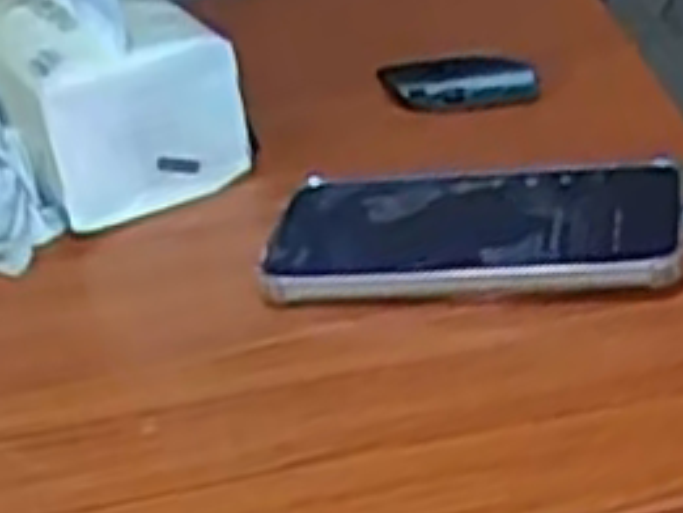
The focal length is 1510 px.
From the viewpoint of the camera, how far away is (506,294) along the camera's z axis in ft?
1.878

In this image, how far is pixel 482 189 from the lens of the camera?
2.016 feet

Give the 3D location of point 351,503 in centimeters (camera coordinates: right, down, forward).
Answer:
(0.3, 8.1, 49.6)

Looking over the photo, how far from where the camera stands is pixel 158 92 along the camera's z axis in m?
0.645

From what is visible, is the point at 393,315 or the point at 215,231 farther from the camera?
the point at 215,231

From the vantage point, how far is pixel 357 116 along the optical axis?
736 mm

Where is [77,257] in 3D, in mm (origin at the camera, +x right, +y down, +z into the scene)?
(-111, 1, 652)

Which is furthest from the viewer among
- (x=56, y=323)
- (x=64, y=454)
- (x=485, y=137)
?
(x=485, y=137)

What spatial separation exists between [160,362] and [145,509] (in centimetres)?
8.4

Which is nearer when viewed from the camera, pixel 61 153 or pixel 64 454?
pixel 64 454

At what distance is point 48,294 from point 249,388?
0.391ft

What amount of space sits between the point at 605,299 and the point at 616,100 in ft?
0.597

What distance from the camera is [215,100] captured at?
2.155ft

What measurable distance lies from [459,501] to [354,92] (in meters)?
0.306

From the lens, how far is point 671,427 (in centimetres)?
50.2

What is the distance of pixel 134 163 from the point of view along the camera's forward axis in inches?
26.02

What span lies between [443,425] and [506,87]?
23.5 centimetres

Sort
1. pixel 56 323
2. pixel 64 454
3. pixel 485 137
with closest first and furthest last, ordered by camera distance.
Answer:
pixel 64 454, pixel 56 323, pixel 485 137

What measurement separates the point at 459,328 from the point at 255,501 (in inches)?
4.41

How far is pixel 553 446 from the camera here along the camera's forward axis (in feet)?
1.652

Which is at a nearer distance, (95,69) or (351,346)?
(351,346)

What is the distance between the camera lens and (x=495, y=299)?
1.881ft

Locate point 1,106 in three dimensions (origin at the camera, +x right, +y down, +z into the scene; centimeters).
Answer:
(-14.6, -6.5, 67.4)
